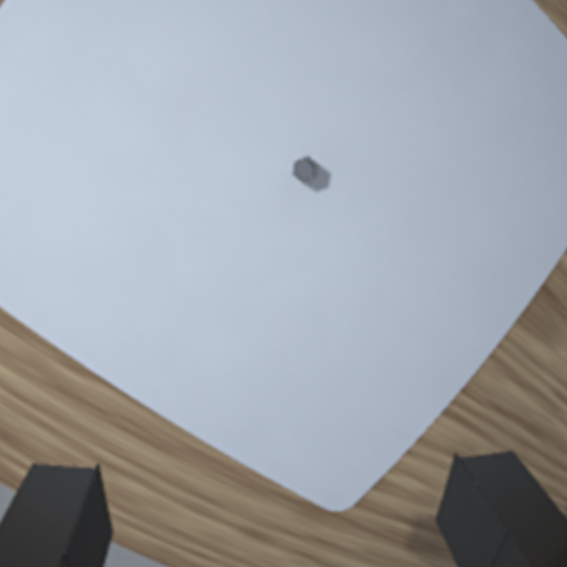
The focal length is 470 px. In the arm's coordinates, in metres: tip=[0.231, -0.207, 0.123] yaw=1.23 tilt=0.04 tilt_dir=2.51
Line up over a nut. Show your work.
Nut: at (314, 167)
Going straight down, the gripper lands at: (252, 330)
Gap right in the image ~ 0.024 m
Gap up in the image ~ 0.068 m
Image right, in the arm's axes = (cos(yaw), sin(yaw)) = (cos(1.23), sin(1.23)) = (0.334, 0.942)
Image up, in the arm's axes = (-sin(yaw), cos(yaw)) = (-0.942, 0.334)
Move = gap right * image right + gap up * image up = 0.024 * (0.334, 0.942) + 0.068 * (-0.942, 0.334) = (-0.056, 0.045) m
Goal = tip + move = (0.231, -0.207) + (-0.056, 0.045) = (0.175, -0.162) m
Length of the move = sqrt((-0.056)**2 + 0.045**2) = 0.072 m
Lined up already (within 0.02 m)? 0.072 >= 0.02, so no
